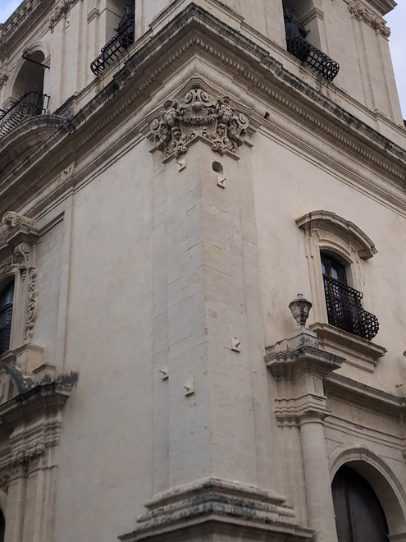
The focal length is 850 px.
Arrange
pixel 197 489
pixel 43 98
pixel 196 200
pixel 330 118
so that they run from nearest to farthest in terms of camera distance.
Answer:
pixel 197 489 < pixel 196 200 < pixel 330 118 < pixel 43 98

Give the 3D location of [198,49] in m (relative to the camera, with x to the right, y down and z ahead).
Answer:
(-0.09, -3.80, 14.56)

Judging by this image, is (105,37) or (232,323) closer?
(232,323)

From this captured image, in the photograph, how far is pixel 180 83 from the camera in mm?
14594

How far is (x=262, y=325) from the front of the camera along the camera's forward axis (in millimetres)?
12589

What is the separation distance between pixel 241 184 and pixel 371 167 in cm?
474

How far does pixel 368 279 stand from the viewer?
1547cm

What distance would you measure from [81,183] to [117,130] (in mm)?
1333

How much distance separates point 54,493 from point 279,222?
5.71 meters

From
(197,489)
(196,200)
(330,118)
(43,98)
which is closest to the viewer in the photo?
(197,489)

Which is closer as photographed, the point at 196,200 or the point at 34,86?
the point at 196,200

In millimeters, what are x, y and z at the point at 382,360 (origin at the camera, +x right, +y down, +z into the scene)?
(3087, 1544, 14584)

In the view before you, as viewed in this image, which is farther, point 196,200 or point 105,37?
point 105,37

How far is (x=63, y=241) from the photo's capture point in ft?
52.8

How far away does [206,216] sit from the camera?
1270cm

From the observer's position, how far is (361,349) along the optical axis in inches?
553

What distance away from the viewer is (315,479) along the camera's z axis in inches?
455

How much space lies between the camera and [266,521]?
417 inches

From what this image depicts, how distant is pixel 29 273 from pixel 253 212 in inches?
207

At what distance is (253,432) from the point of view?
1146 cm

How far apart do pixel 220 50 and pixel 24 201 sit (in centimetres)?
581

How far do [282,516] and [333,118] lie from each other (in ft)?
27.4

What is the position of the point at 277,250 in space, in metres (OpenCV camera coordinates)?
(1.22, -0.34, 13.82)
